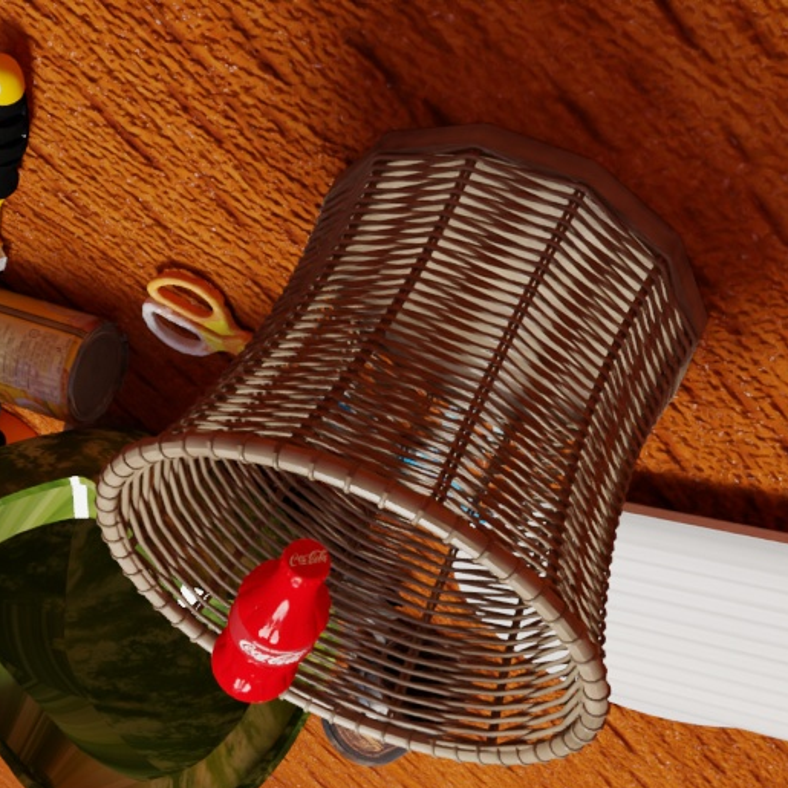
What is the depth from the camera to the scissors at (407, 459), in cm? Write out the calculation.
Edge pixels: (335, 404), (479, 483)
Real span across the view ≈ 9.4 cm
Apparent span = √((479 - 335)² + (483 - 404)²) = 164 px
Focal length ≈ 1400 px
Depth = focal length × real span / apparent span = 1400 × 9.4 / 164 = 80.2 cm
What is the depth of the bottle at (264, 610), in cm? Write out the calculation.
Edge pixels: (321, 544), (227, 694)
Real span across the view ≈ 6.9 cm
Apparent span = √((321 - 227)² + (694 - 544)²) = 177 px
Depth = focal length × real span / apparent span = 1400 × 6.9 / 177 = 54.6 cm
